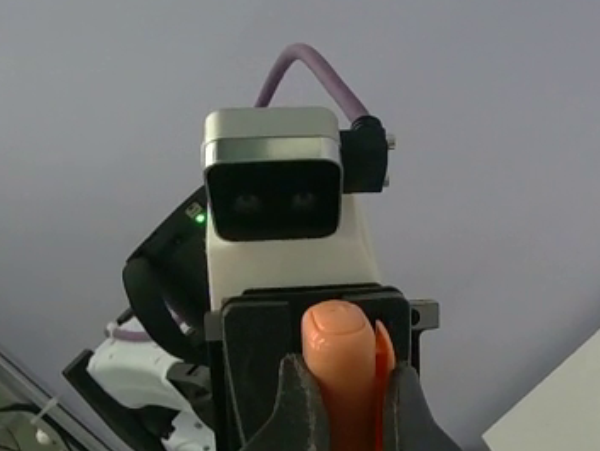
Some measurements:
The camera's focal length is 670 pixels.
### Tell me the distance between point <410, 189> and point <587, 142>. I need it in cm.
21.3 centimeters.

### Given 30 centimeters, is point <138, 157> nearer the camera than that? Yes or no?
No.

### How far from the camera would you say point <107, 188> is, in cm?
74.2 centimeters.

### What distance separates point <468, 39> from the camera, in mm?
734 millimeters.

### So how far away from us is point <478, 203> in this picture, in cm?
75.7 centimeters.

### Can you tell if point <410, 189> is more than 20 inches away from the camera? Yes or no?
Yes.

